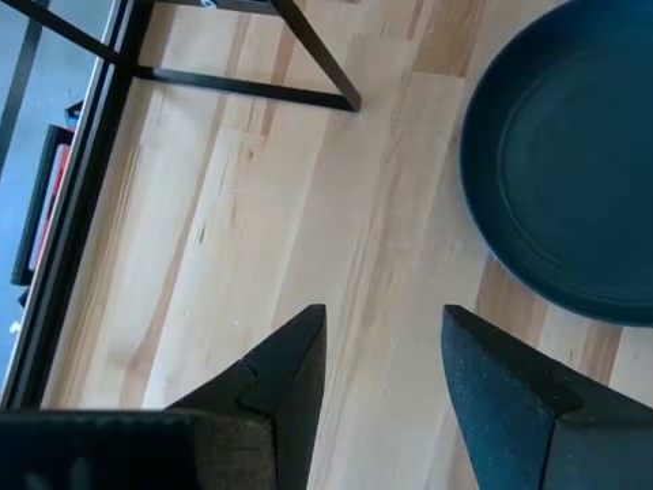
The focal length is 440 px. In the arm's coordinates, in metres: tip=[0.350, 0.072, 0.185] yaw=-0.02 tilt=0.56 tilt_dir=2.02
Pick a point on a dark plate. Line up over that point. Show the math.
Dark plate: pixel (623, 129)
Spot straight below the gripper: (445, 316)
Offset right in the image ≈ 0.114 m
Offset up in the image ≈ 0.114 m
Image right, in the arm's axes = (cos(yaw), sin(yaw)) = (cos(-0.02), sin(-0.02)) = (1.000, -0.020)
Image up, in the arm's axes = (-sin(yaw), cos(yaw)) = (0.020, 1.000)
Move = offset right * image right + offset up * image up = 0.114 * (1.000, -0.020) + 0.114 * (0.020, 1.000) = (0.116, 0.112) m
Target = tip + move = (0.350, 0.072) + (0.116, 0.112) = (0.466, 0.184) m
Length of the move = sqrt(0.116^2 + 0.112^2) = 0.161 m
Lined up already (within 0.02 m)? 0.161 >= 0.02, so no
